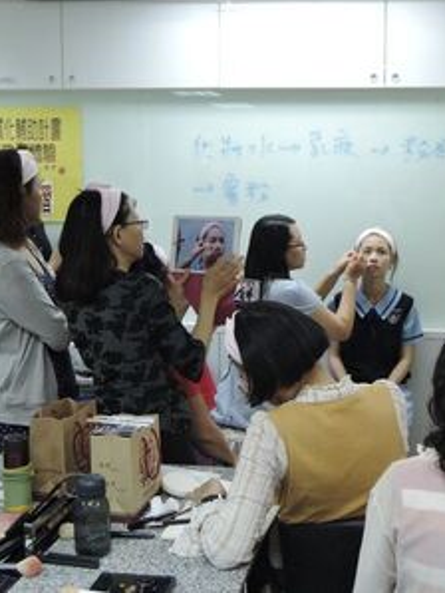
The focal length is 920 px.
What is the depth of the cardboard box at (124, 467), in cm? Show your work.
Endpoints: (125, 415), (126, 521)
True size ≈ 24.0 cm
Size in the image = √((126 - 125)² + (521 - 415)²) = 106 px
Depth = focal length × true size / size in the image = 920 × 24.0 / 106 = 208.3 cm
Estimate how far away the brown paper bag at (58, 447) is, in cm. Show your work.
Endpoints: (53, 402), (49, 491)
True size ≈ 21.2 cm
Size in the image = √((53 - 49)² + (491 - 402)²) = 89 px
Depth = focal length × true size / size in the image = 920 × 21.2 / 89 = 219.1 cm
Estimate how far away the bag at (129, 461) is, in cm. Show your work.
Endpoints: (124, 415), (124, 520)
True size ≈ 23.8 cm
Size in the image = 520 - 415 = 105 px
Depth = focal length × true size / size in the image = 920 × 23.8 / 105 = 208.5 cm
